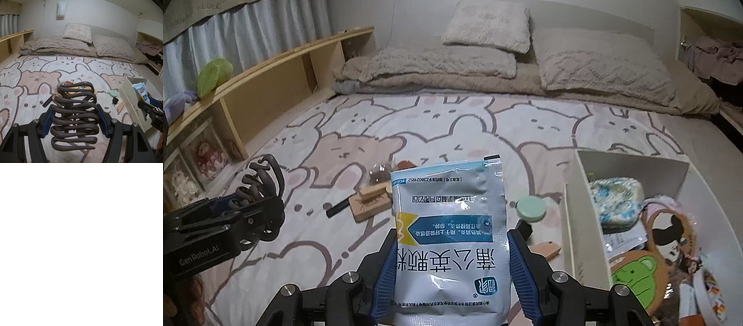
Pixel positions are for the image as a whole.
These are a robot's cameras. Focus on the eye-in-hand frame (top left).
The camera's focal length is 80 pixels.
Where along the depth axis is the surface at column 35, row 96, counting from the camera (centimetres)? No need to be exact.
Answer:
33 centimetres
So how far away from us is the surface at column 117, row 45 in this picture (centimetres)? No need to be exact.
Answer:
93 centimetres
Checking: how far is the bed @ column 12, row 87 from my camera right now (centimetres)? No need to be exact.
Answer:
33 centimetres
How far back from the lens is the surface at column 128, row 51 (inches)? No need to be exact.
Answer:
37 inches
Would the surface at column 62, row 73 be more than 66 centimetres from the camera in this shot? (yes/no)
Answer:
no
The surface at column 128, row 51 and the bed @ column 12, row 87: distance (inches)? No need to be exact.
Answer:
54 inches
